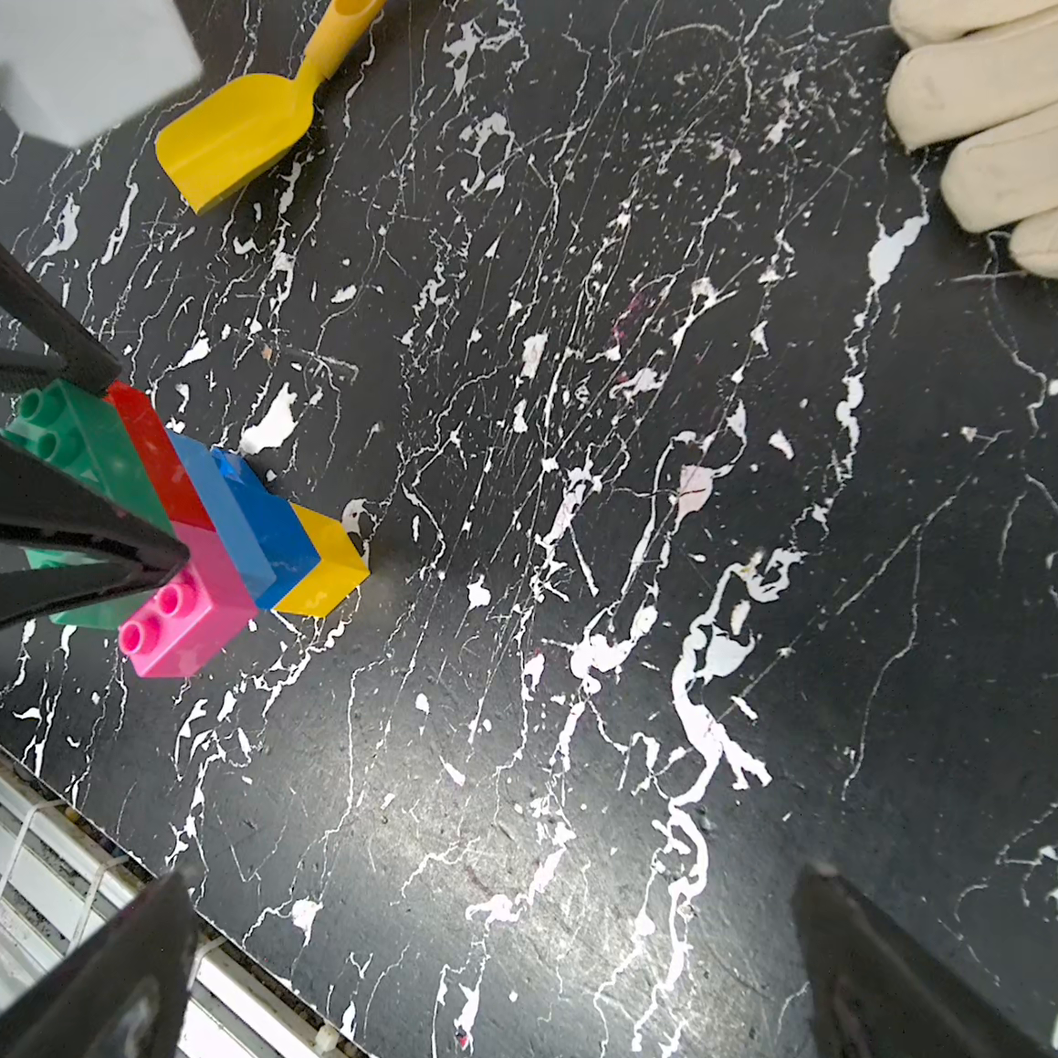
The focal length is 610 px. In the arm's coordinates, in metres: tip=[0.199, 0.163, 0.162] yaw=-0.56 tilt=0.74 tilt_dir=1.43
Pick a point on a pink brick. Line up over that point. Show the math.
Pink brick: at (200, 610)
Where the gripper would land: (643, 776)
Error right in the picture ~ -0.106 m
Error up in the picture ~ 0.050 m
Picture right, in the arm's axes = (cos(yaw), sin(yaw)) = (cos(-0.56), sin(-0.56)) = (0.847, -0.531)
Picture up, in the arm's axes = (-sin(yaw), cos(yaw)) = (0.531, 0.847)
Move = error right * picture right + error up * picture up = -0.106 * (0.847, -0.531) + 0.050 * (0.531, 0.847) = (-0.063, 0.099) m
Goal = tip + move = (0.199, 0.163) + (-0.063, 0.099) = (0.136, 0.262) m
Length of the move = sqrt((-0.063)**2 + 0.099**2) = 0.117 m
Lined up before moving (within 0.02 m)? 0.117 >= 0.02, so no
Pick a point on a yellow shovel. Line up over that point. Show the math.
Yellow shovel: at (218, 146)
Where the gripper would land: (643, 776)
Error right in the picture ~ -0.219 m
Error up in the picture ~ 0.310 m
Picture right, in the arm's axes = (cos(yaw), sin(yaw)) = (cos(-0.56), sin(-0.56)) = (0.847, -0.531)
Picture up, in the arm's axes = (-sin(yaw), cos(yaw)) = (0.531, 0.847)
Move = error right * picture right + error up * picture up = -0.219 * (0.847, -0.531) + 0.310 * (0.531, 0.847) = (-0.021, 0.379) m
Goal = tip + move = (0.199, 0.163) + (-0.021, 0.379) = (0.178, 0.542) m
Length of the move = sqrt((-0.021)**2 + 0.379**2) = 0.380 m
Lined up before moving (within 0.02 m)? 0.380 >= 0.02, so no
